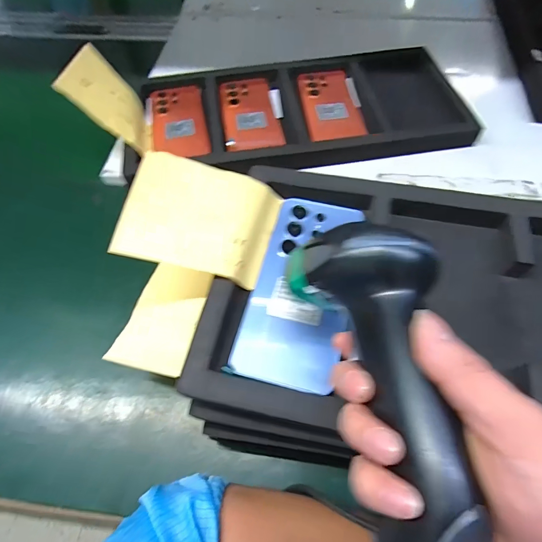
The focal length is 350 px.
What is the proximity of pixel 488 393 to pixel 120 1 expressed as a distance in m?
1.49

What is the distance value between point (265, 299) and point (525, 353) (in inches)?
9.92

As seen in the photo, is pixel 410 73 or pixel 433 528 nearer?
pixel 433 528

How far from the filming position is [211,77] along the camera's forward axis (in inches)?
21.98

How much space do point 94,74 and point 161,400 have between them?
422 millimetres

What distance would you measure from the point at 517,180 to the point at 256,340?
44.1 centimetres

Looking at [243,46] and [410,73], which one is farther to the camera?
[243,46]

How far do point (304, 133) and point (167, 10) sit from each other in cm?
93.2

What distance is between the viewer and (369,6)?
2.480ft

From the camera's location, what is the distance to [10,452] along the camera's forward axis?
0.33m

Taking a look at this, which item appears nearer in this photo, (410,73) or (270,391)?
(270,391)

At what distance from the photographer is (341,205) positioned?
33.3 centimetres

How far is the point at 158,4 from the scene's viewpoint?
3.578 feet

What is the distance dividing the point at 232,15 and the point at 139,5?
59.8 cm

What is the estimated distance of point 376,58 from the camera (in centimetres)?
57.2

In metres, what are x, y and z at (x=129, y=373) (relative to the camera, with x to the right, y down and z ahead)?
(-0.150, 0.109, 0.370)

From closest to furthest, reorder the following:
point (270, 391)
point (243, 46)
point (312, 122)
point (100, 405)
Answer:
point (270, 391)
point (100, 405)
point (312, 122)
point (243, 46)

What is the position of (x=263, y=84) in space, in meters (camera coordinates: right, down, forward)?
(-0.013, -0.301, 0.561)

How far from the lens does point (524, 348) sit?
32.8 centimetres

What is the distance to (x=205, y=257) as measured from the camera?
0.28 m

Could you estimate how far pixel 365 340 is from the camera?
0.605ft

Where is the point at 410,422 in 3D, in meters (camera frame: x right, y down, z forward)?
(0.057, 0.063, 0.144)

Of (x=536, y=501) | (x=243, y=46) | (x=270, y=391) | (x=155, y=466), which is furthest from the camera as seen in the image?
(x=243, y=46)
